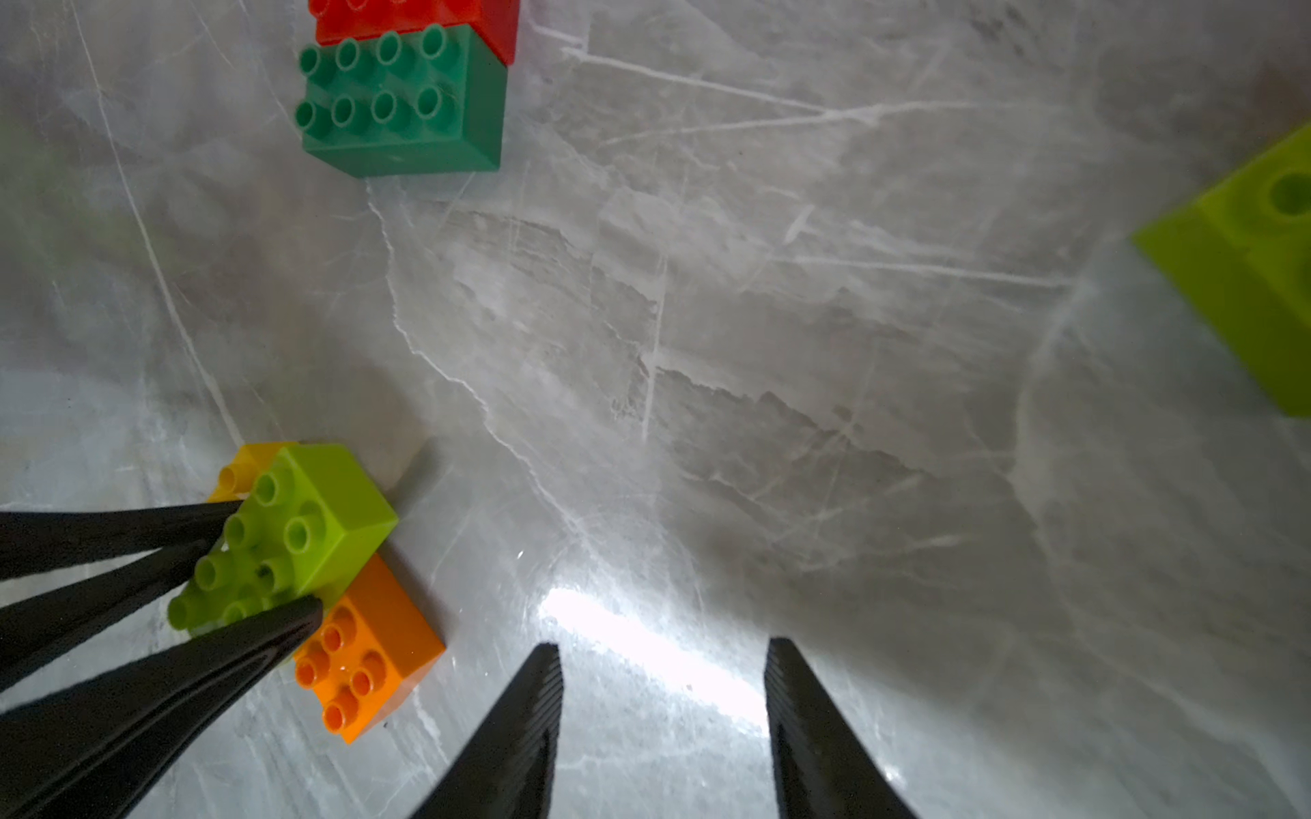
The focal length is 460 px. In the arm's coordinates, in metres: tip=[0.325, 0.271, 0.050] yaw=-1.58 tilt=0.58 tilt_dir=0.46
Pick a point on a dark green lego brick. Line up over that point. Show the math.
Dark green lego brick: pixel (403, 109)
Where the gripper would land: (694, 601)
Gap right in the image ≈ -0.084 m
Gap up in the image ≈ 0.137 m
Image right, in the arm's axes = (cos(yaw), sin(yaw)) = (cos(-1.58), sin(-1.58)) = (-0.009, -1.000)
Image up, in the arm's axes = (-sin(yaw), cos(yaw)) = (1.000, -0.009)
Move = gap right · image right + gap up · image up = -0.084 · (-0.009, -1.000) + 0.137 · (1.000, -0.009) = (0.138, 0.083) m
Goal = tip + move = (0.325, 0.271) + (0.138, 0.083) = (0.463, 0.354) m
Distance to move = √(0.138² + 0.083²) = 0.161 m
Lined up before the move (within 0.02 m)? 0.161 ≥ 0.02, so no
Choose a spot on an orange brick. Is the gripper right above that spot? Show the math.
Orange brick: pixel (375, 646)
Where the gripper would land: (694, 601)
Gap right in the image ≈ -0.098 m
Gap up in the image ≈ -0.017 m
Image right, in the arm's axes = (cos(yaw), sin(yaw)) = (cos(-1.58), sin(-1.58)) = (-0.009, -1.000)
Image up, in the arm's axes = (-sin(yaw), cos(yaw)) = (1.000, -0.009)
Move = gap right · image right + gap up · image up = -0.098 · (-0.009, -1.000) + (-0.017) · (1.000, -0.009) = (-0.016, 0.098) m
Goal = tip + move = (0.325, 0.271) + (-0.016, 0.098) = (0.309, 0.369) m
Distance to move = √((-0.016)² + 0.098²) = 0.099 m
Lined up (within 0.02 m)? 0.099 ≥ 0.02, so no
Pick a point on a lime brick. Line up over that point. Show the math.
Lime brick: pixel (316, 519)
Where the gripper would land: (694, 601)
Gap right in the image ≈ -0.096 m
Gap up in the image ≈ 0.024 m
Image right, in the arm's axes = (cos(yaw), sin(yaw)) = (cos(-1.58), sin(-1.58)) = (-0.009, -1.000)
Image up, in the arm's axes = (-sin(yaw), cos(yaw)) = (1.000, -0.009)
Move = gap right · image right + gap up · image up = -0.096 · (-0.009, -1.000) + 0.024 · (1.000, -0.009) = (0.025, 0.096) m
Goal = tip + move = (0.325, 0.271) + (0.025, 0.096) = (0.350, 0.367) m
Distance to move = √(0.025² + 0.096²) = 0.099 m
Lined up before the move (within 0.02 m)? 0.099 ≥ 0.02, so no
